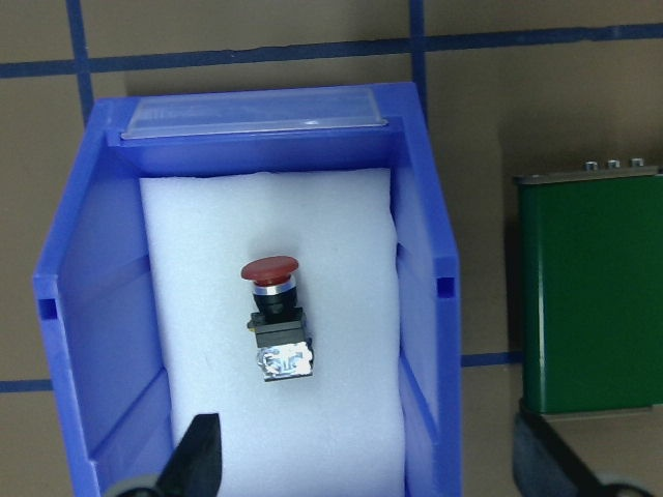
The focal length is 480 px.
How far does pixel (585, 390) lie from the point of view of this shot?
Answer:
32.1 cm
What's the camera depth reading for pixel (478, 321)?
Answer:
37.3 cm
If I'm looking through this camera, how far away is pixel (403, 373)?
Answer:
32.6 cm
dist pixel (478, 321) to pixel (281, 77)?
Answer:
23.5 cm
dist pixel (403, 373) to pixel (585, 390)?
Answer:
12.2 cm
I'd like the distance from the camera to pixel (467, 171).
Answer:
35.4 cm
